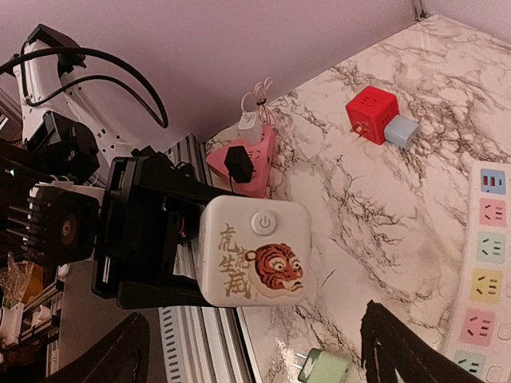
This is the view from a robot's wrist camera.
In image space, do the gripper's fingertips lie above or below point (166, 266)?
below
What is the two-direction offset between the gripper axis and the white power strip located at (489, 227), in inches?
10.1 in to the right and 1.7 in down
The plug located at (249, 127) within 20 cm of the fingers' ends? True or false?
false
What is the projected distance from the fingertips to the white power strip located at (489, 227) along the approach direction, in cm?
11.3 cm
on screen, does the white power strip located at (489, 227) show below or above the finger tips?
above
